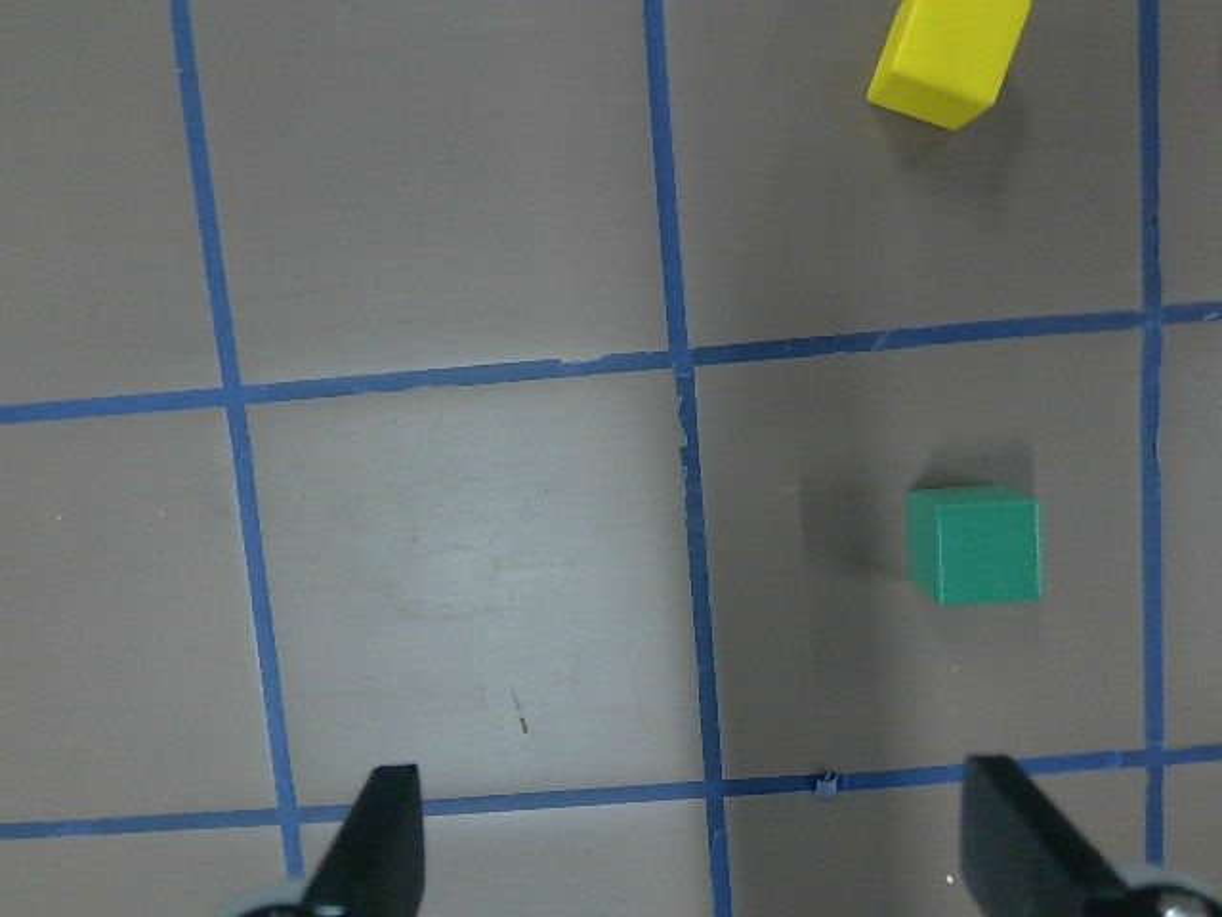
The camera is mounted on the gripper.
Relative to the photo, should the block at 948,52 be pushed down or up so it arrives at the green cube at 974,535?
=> Down.
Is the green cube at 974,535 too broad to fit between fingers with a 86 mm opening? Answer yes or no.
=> No.
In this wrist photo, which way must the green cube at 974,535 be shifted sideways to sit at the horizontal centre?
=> Left.
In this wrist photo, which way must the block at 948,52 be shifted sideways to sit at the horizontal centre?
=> Left.
